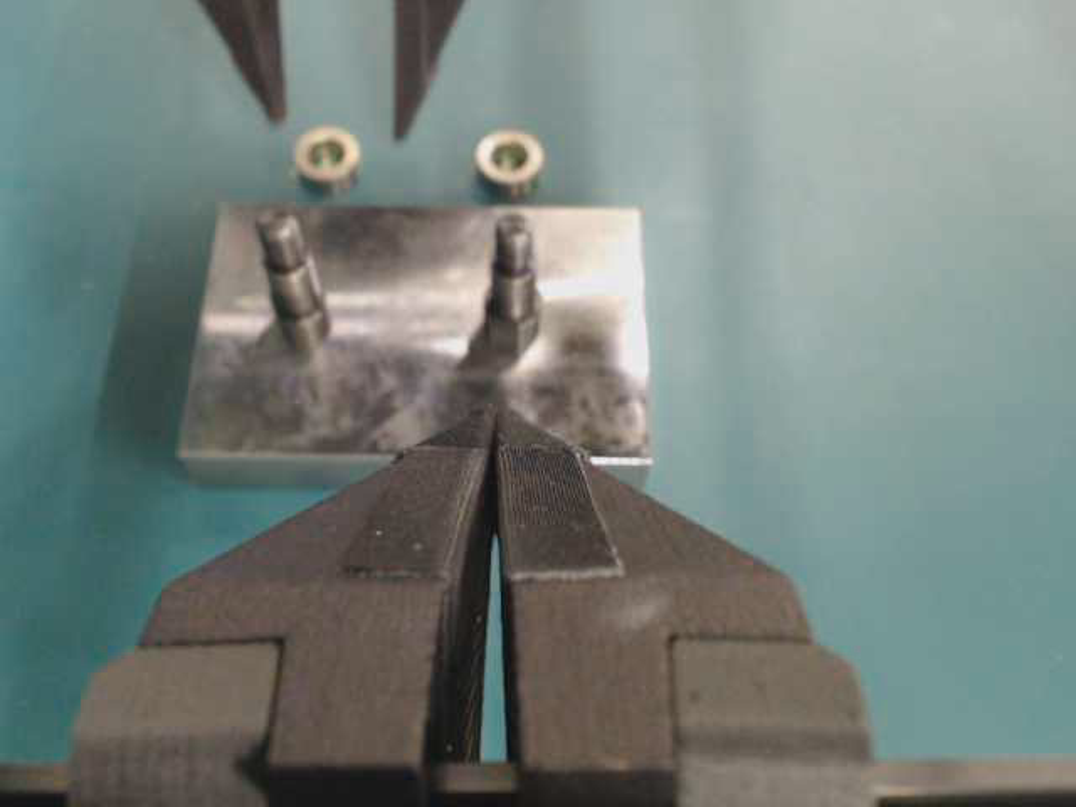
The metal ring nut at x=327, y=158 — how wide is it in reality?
To grasp the metal ring nut at x=327, y=158, the gripper must open about 24 millimetres.

